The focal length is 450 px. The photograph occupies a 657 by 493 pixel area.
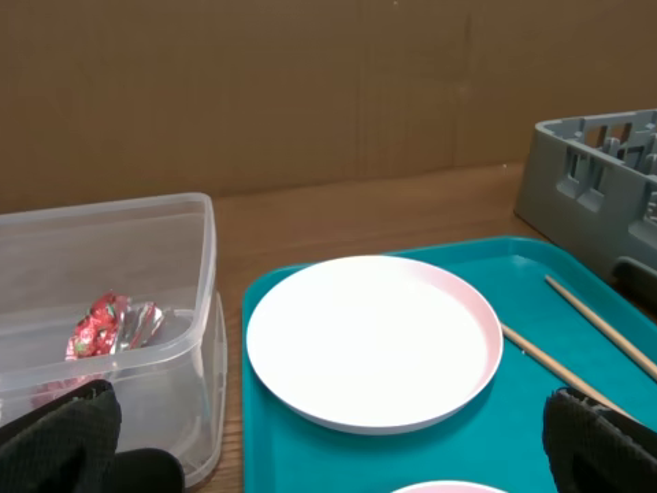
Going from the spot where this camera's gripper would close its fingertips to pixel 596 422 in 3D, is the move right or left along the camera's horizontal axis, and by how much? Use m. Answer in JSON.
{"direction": "right", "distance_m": 0.047}

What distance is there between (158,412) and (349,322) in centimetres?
17.2

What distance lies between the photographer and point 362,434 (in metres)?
0.27

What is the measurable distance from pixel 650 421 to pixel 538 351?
0.246 ft

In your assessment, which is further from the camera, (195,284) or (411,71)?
(411,71)

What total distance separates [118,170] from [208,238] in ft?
1.16

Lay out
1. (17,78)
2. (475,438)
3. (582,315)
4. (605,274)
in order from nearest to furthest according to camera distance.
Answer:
(475,438), (582,315), (605,274), (17,78)

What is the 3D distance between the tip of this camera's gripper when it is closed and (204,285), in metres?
0.16

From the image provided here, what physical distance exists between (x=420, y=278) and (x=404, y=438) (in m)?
0.15

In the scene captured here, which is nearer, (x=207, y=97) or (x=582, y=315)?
(x=582, y=315)

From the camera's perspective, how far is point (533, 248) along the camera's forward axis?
1.407 feet

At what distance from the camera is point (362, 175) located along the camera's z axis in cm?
63.0

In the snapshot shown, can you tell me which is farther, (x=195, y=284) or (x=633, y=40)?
(x=633, y=40)

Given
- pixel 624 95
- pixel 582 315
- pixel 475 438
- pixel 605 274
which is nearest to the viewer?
pixel 475 438

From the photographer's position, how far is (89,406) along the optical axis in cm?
8.4

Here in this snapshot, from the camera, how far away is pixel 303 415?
0.27m

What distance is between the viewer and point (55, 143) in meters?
0.54

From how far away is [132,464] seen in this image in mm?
219

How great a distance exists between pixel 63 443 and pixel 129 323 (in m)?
0.28

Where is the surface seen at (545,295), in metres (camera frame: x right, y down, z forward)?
(0.188, 0.042, 0.381)

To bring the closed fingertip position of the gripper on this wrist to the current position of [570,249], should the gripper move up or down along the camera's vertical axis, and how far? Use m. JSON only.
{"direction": "up", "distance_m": 0.031}

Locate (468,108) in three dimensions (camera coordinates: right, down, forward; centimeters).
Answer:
(19.4, -19.0, 61.0)

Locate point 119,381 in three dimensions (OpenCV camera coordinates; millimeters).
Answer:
(-95, 62, 203)

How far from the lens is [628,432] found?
0.07 metres

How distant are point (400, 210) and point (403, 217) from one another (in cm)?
1.8

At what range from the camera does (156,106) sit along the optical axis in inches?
21.28

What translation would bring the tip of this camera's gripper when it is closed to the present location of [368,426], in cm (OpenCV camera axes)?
(2.3, 7.0, 16.1)
